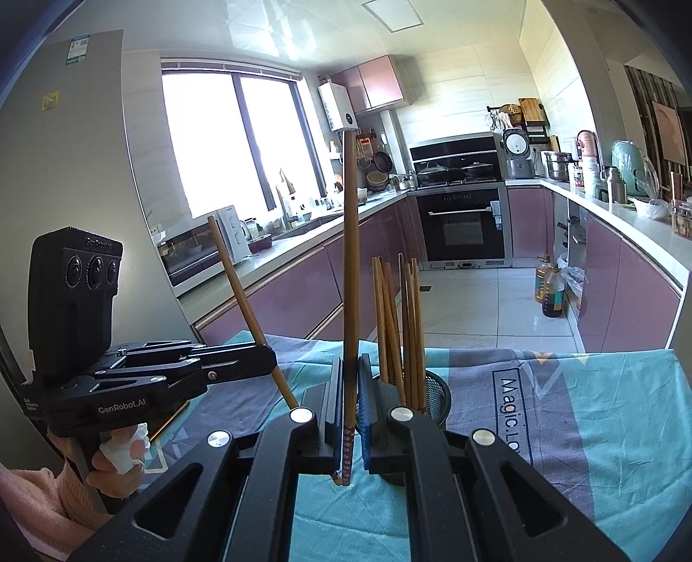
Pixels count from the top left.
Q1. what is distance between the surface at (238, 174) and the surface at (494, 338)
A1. approx. 1.90 metres

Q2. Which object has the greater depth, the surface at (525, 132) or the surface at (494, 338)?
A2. the surface at (525, 132)

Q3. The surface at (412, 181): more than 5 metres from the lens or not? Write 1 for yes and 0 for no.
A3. 0

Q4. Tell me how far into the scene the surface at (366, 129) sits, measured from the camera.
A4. approx. 2.41 metres

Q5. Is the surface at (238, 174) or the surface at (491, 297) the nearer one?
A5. the surface at (238, 174)

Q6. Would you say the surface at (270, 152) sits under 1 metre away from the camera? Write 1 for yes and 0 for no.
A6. 0

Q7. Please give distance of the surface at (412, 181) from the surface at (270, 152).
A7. approx. 1.38 metres

